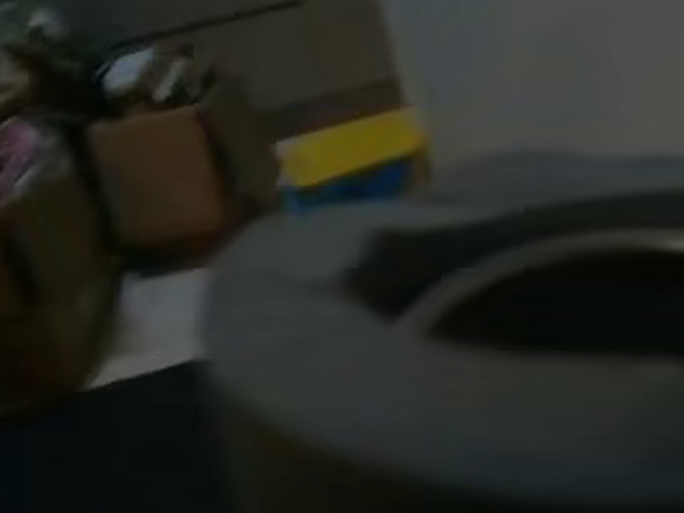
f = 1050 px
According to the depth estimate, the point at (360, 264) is 9.1 centimetres from the camera.
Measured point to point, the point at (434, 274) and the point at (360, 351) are 2.3 centimetres apart.
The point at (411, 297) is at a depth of 9.5 centimetres.
